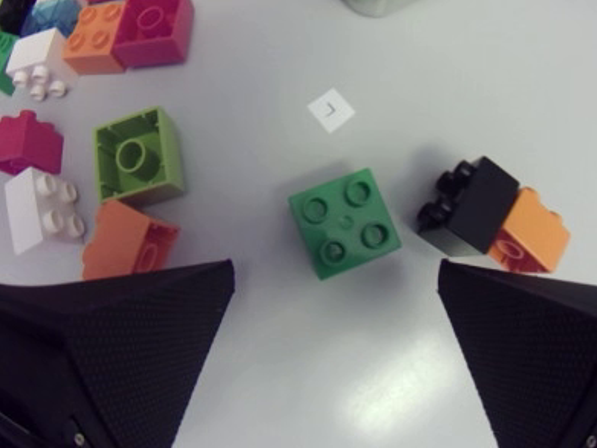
1. I need the width of the green brick at x=347, y=225. Round it.
Approximately 3 centimetres
2. If you stretched a string from the black brick at x=466, y=204 straight to the green brick at x=347, y=225, how long would it be? Round it.
Approximately 4 centimetres
